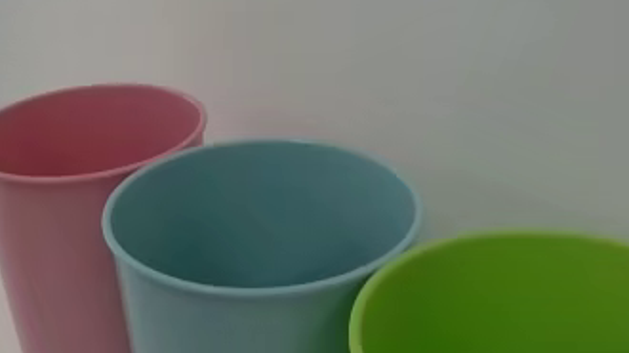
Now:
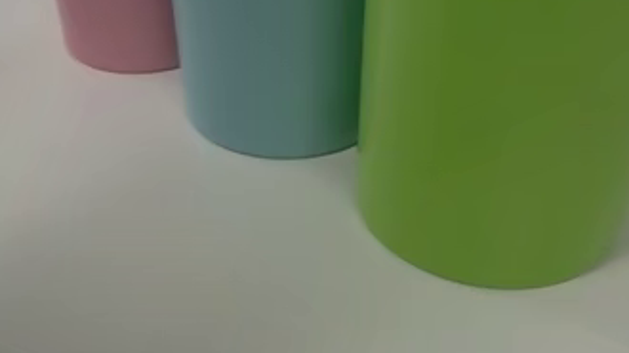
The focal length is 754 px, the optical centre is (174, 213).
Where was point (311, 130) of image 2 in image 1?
out of view
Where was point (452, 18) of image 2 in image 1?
out of view
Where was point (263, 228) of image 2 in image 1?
out of view
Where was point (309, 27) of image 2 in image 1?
out of view
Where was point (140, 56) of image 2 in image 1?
out of view
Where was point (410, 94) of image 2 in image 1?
out of view
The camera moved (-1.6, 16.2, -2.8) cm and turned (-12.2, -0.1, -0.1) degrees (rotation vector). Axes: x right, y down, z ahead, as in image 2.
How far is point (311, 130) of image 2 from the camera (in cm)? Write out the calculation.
Match in image 1: out of view, so can't triangulate
Depth by eye ≈ 48.2 cm
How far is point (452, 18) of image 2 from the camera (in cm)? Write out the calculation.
Match in image 1: out of view, so can't triangulate
Depth by eye ≈ 31.7 cm
